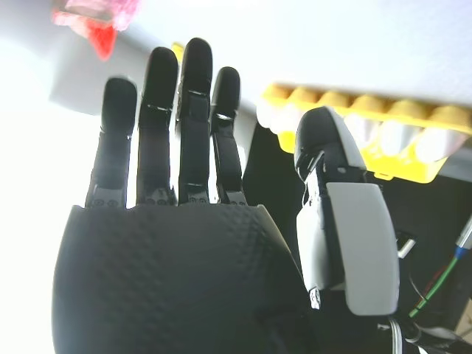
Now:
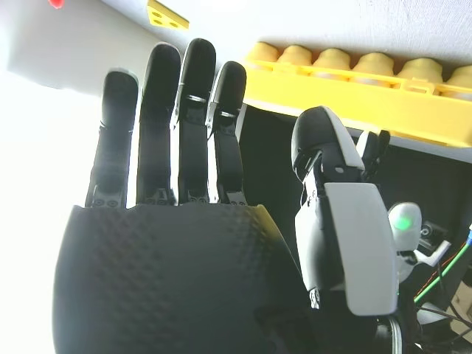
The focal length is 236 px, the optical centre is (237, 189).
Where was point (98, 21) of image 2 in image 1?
[127, 58]
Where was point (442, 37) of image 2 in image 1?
[424, 85]
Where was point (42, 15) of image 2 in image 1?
[81, 54]
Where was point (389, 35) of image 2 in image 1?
[380, 81]
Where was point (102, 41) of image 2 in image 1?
[129, 75]
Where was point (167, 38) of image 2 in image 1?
hidden
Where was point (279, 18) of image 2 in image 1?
[287, 64]
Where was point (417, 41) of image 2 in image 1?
[403, 87]
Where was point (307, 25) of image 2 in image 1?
[310, 71]
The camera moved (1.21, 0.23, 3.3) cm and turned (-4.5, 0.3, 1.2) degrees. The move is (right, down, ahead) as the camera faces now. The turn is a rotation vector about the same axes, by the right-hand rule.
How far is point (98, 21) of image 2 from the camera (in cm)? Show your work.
Match in image 1: (127, 58)
Lens distortion: too large to triangulate
Depth by eye: about 30.3 cm
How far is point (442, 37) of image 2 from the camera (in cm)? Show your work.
Match in image 1: (424, 85)
Lens distortion: too large to triangulate
Depth by eye: about 17.9 cm
